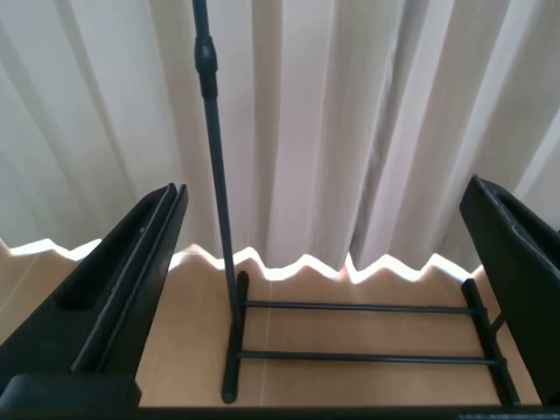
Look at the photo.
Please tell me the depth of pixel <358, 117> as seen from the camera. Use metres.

0.915 m

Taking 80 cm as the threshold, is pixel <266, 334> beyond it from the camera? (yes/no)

yes

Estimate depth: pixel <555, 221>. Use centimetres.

110.6 cm

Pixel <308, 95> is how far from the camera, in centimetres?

89.8 cm

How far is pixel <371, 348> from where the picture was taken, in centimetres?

111.7 cm

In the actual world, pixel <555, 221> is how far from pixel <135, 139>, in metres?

1.231 m

